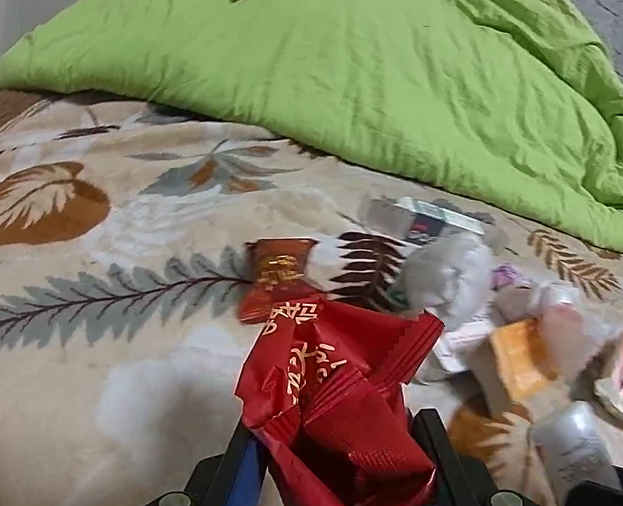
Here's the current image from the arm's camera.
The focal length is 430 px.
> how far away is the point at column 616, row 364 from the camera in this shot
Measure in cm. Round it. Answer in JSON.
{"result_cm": 26}
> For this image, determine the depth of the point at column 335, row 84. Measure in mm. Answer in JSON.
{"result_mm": 508}
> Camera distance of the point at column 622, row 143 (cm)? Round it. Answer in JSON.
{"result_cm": 64}
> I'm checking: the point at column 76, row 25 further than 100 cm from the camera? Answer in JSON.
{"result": false}
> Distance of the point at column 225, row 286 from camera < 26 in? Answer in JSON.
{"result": true}
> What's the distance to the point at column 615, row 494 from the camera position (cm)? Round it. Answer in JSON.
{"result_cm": 11}
